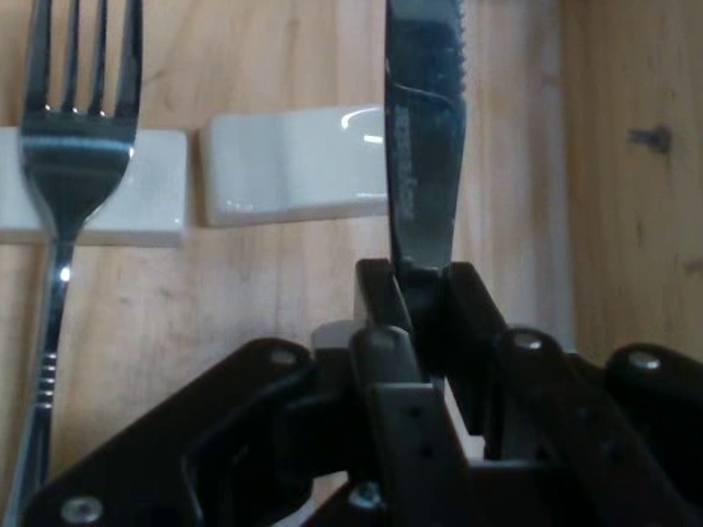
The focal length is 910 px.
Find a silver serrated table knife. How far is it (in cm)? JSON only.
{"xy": [425, 104], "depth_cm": 17.3}
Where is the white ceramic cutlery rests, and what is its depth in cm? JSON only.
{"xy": [289, 166], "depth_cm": 27.2}
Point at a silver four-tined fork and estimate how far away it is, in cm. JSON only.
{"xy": [77, 142], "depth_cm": 26.2}
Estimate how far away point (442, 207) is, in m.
0.17
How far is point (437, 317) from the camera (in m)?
0.17
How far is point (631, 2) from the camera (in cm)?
28.0
